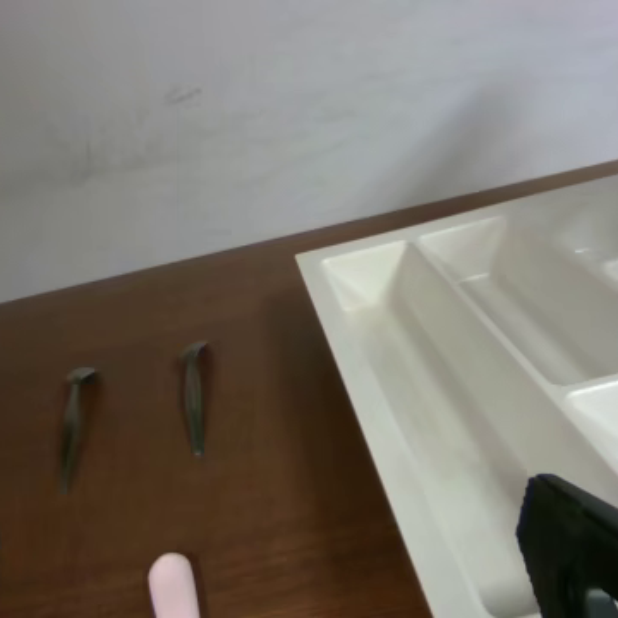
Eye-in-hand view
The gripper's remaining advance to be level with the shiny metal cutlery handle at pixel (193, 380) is 29 centimeters.
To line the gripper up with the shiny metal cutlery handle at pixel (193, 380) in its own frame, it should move 5 centimeters left and 16 centimeters down.
